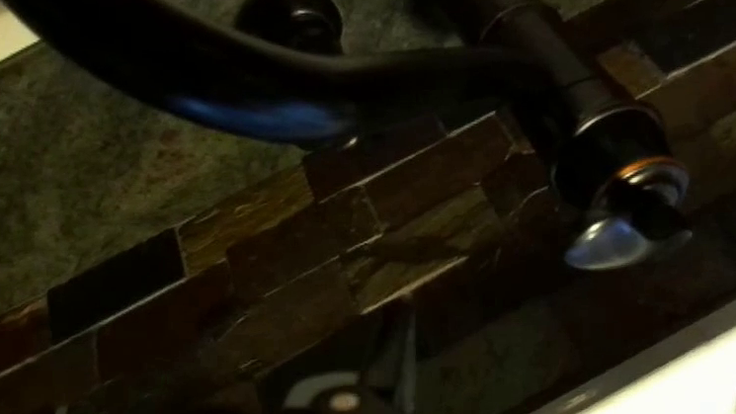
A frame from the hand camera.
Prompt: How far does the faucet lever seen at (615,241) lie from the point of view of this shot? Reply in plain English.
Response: Looks like 29.1 cm.

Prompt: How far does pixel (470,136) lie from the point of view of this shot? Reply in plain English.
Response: Looks like 47.5 cm.

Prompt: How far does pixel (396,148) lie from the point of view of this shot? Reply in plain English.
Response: Looks like 49.4 cm.

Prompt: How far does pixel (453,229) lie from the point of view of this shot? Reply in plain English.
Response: Looks like 43.4 cm.

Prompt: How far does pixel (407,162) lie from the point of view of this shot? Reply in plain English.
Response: Looks like 48.3 cm.

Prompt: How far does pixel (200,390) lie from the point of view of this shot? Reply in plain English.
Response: Looks like 43.7 cm.

